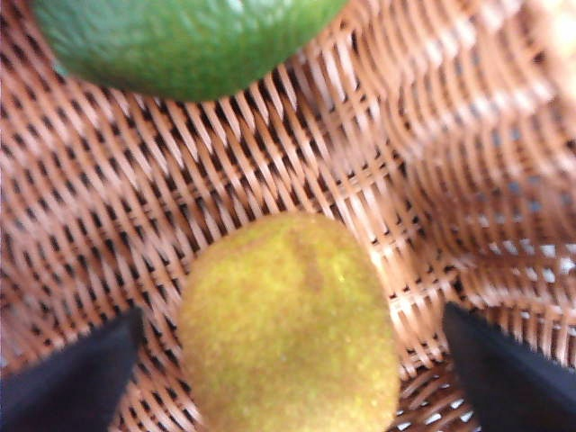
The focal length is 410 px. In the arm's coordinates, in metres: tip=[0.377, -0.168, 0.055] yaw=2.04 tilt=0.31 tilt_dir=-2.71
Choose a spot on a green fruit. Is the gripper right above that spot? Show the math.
Green fruit: pixel (184, 40)
Where the gripper would land: (298, 314)
Error right in the picture ~ -0.024 m
Error up in the picture ~ 0.069 m
Picture right, in the arm's axes = (cos(yaw), sin(yaw)) = (cos(2.04), sin(2.04)) = (-0.452, 0.892)
Picture up, in the arm's axes = (-sin(yaw), cos(yaw)) = (-0.892, -0.452)
Move = error right * picture right + error up * picture up = -0.024 * (-0.452, 0.892) + 0.069 * (-0.892, -0.452) = (-0.051, -0.053) m
Goal = tip + move = (0.377, -0.168) + (-0.051, -0.053) = (0.326, -0.221) m
Length of the move = sqrt((-0.051)**2 + (-0.053)**2) = 0.074 m
Lined up (within 0.02 m)? 0.074 >= 0.02, so no
